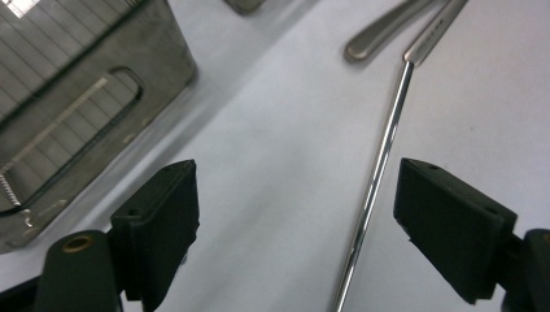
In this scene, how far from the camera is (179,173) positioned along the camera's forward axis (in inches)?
3.37

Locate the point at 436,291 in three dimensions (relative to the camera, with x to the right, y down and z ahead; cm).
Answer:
(9.4, 7.8, 16.0)

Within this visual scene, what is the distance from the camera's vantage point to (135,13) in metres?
0.10

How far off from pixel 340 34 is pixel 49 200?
0.19 meters

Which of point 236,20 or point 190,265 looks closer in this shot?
point 190,265

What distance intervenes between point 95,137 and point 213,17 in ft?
0.35

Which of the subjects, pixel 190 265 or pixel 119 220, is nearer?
pixel 119 220

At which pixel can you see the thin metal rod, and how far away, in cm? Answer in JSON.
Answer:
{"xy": [379, 176], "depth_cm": 17.0}

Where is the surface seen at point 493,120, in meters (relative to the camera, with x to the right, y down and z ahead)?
(0.141, -0.023, 0.178)

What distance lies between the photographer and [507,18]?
7.50 inches

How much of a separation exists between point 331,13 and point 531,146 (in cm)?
15.3

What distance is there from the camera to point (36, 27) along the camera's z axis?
0.582 feet

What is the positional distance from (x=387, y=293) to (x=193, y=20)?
0.677ft

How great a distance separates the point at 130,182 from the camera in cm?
16.6

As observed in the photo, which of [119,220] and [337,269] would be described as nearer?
[119,220]

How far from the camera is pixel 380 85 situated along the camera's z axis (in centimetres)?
18.0

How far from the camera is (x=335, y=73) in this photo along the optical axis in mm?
181

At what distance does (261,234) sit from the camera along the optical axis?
0.16 m
